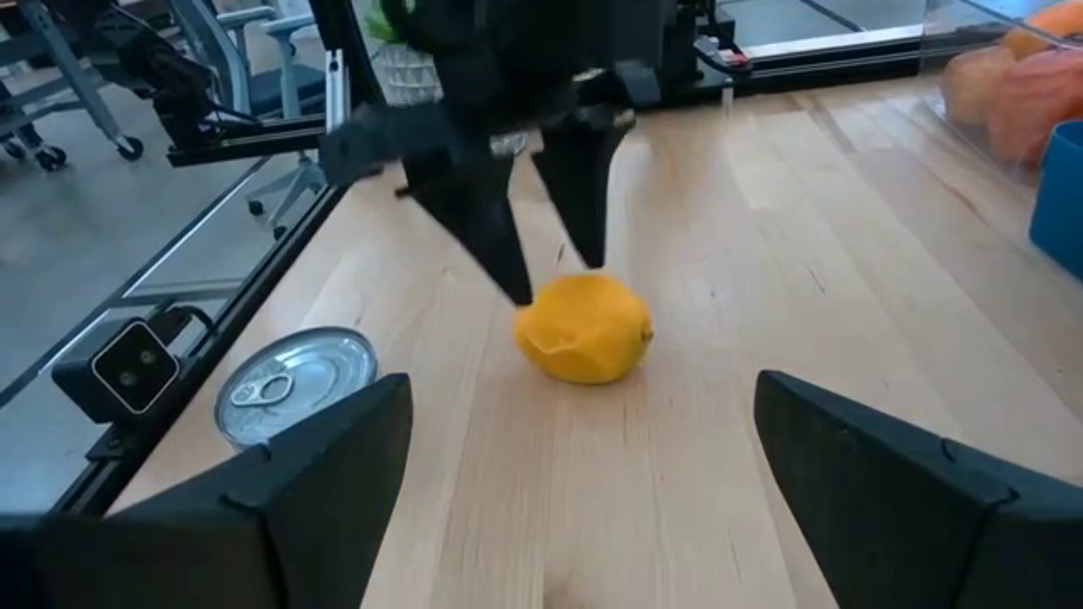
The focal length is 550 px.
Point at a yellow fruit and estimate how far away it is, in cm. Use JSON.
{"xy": [584, 335], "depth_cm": 28.3}
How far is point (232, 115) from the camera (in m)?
0.723
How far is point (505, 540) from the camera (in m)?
0.237
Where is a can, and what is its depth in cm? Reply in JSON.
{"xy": [313, 366], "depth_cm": 30.1}
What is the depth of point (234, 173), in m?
3.074
